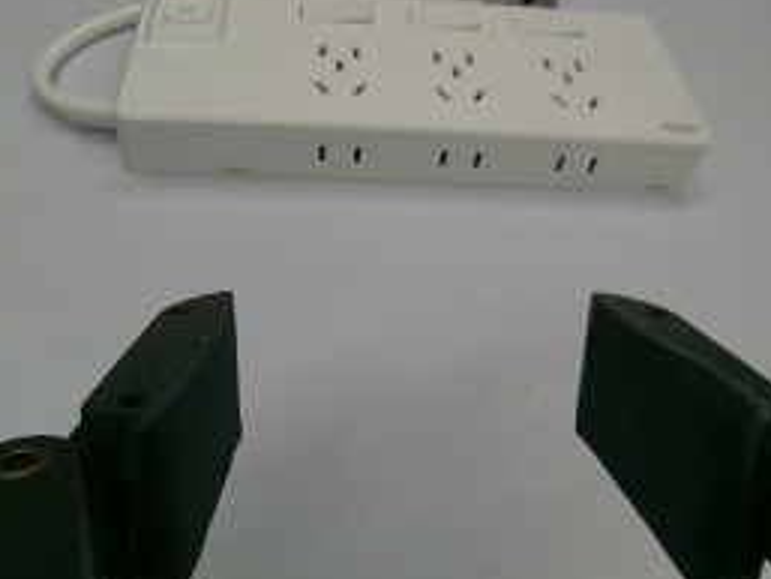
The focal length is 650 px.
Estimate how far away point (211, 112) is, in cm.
22.2
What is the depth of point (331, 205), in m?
0.24
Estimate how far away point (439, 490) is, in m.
0.18
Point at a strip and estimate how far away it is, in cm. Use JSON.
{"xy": [409, 88], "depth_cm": 23.8}
